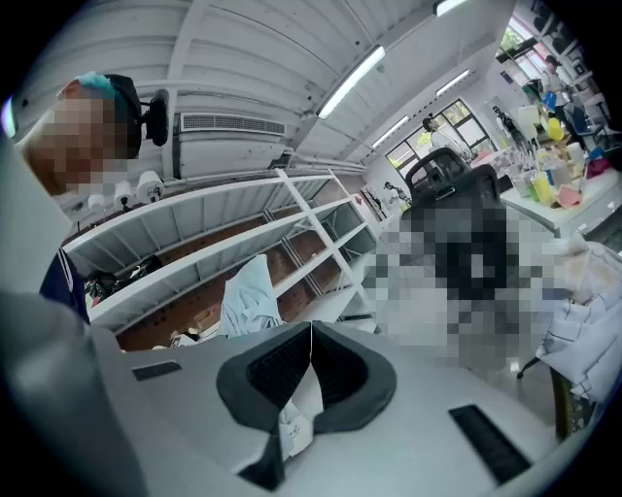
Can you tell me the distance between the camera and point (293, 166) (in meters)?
2.244

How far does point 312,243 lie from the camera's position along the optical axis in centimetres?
207.6

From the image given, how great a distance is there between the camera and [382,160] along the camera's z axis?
4.327 m

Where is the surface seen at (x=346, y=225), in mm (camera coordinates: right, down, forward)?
(555, -386, 2257)

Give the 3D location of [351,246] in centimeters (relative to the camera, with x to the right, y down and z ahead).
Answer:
(64.9, -6.5, 232.7)

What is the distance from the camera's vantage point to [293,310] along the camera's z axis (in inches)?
60.56

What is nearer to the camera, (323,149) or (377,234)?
(377,234)

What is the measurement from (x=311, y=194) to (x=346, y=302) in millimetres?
1673

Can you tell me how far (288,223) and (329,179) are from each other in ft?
3.935

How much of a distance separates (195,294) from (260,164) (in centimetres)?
178.1

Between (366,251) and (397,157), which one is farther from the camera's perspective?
(397,157)

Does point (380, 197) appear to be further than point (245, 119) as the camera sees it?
Yes

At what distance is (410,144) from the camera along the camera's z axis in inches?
140.22

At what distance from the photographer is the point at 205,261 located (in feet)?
2.876

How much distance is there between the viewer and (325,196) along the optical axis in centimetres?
268.8

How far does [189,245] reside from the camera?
3.801 feet

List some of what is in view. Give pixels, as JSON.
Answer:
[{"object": "white scrap", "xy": [291, 419]}]

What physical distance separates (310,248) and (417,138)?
16.504 feet
